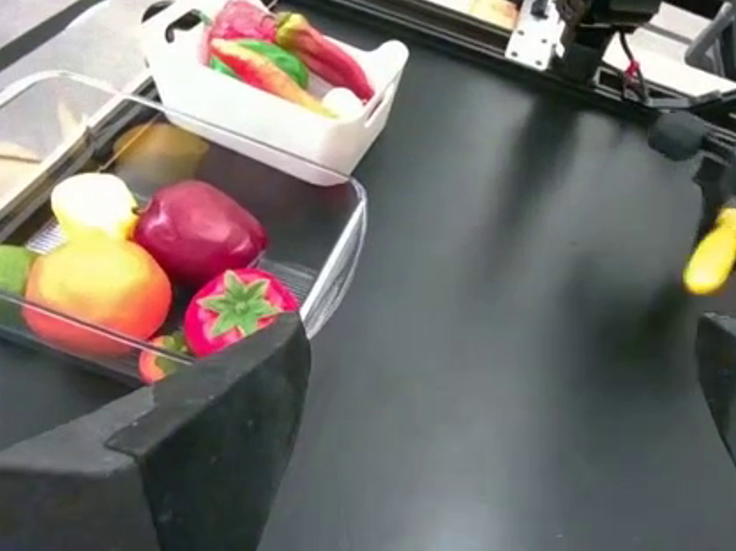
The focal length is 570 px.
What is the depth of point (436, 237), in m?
0.496
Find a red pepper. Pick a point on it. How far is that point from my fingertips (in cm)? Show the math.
Where the fingertips would meet: pixel (508, 338), depth ~ 11.0 cm
Red pepper: pixel (299, 37), depth ~ 51.6 cm
Ahead = object depth - fingertip depth = 51.6 - 11.0 = 40.6 cm
Right of the fingertips ~ -15.1 cm
Down from the fingertips ~ -20.1 cm
Total distance = sqrt(ahead**2 + right**2 + down**2) = sqrt(40.6**2 + (-15.1)**2 + (-20.1)**2) = 47.8 cm
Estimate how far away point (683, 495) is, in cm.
40.1
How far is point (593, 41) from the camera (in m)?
0.650
